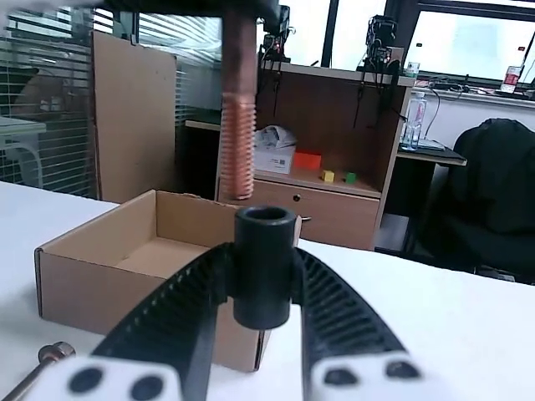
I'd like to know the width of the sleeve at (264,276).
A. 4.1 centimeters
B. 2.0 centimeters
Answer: B
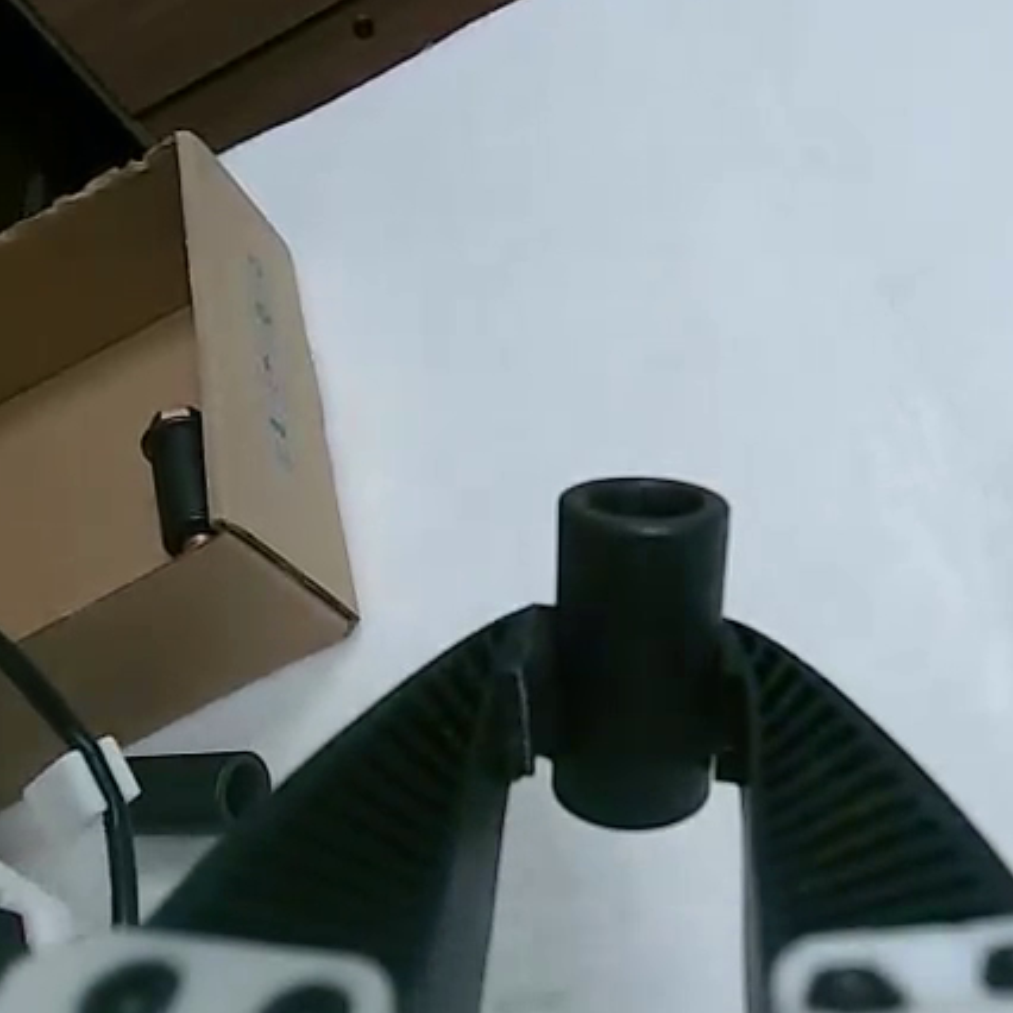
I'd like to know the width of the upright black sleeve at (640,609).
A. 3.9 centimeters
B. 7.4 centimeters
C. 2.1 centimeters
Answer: C
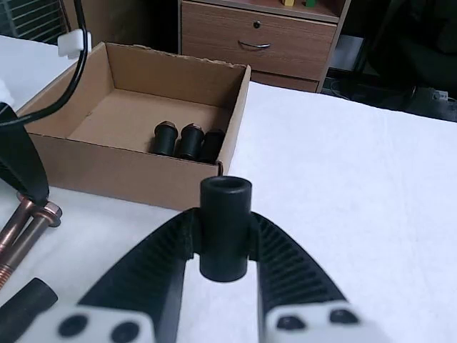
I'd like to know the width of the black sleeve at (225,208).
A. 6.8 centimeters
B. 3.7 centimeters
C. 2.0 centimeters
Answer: C
